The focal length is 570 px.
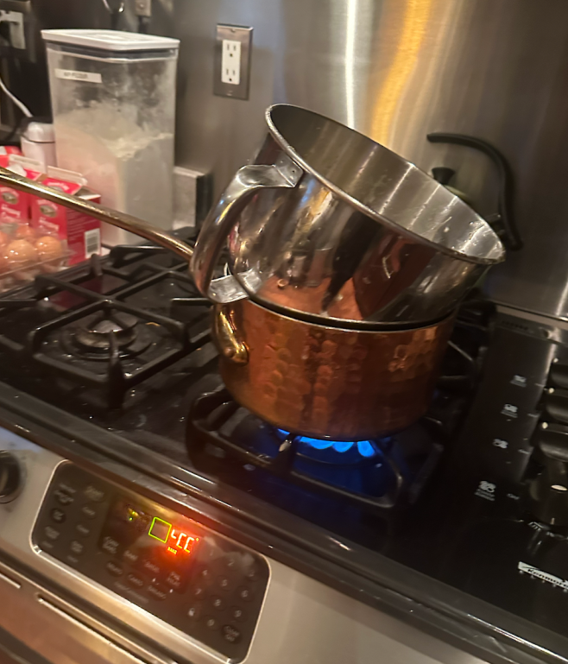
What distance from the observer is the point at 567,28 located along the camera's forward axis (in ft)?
2.45

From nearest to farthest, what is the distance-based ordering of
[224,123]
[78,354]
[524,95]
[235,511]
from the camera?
[235,511] → [78,354] → [524,95] → [224,123]

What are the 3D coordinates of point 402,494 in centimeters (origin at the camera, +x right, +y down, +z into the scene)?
(10, 14, 49)

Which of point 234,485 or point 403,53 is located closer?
point 234,485

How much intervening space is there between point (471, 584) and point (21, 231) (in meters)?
0.83

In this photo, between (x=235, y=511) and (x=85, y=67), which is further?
(x=85, y=67)

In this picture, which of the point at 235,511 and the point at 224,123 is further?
the point at 224,123

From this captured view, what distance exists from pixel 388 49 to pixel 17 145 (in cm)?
73

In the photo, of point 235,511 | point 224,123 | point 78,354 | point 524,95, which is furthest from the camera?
point 224,123

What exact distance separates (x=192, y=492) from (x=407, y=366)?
204 mm

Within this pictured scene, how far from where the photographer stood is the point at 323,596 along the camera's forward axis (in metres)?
0.42

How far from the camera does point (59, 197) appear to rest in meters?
0.57

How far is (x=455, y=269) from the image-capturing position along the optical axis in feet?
1.40

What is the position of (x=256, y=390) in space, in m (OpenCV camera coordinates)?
(-0.02, 0.05, 0.49)

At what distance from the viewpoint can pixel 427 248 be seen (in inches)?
15.8

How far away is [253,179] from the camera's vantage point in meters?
0.41

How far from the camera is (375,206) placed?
68 cm

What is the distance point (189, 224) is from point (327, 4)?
0.45m

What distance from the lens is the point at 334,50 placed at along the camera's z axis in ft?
2.91

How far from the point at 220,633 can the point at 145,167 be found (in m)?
0.79

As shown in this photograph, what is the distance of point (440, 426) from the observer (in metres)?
0.57

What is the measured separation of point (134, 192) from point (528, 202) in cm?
64

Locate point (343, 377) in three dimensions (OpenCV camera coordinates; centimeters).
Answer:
(5, 4, 45)
